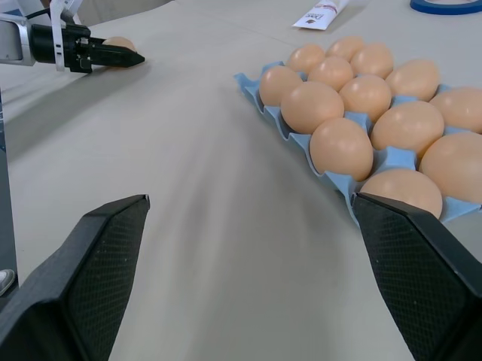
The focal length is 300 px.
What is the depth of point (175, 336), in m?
0.156
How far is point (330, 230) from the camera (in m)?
0.194
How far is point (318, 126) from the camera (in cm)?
21.8
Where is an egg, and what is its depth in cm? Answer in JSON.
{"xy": [313, 103], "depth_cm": 22.7}
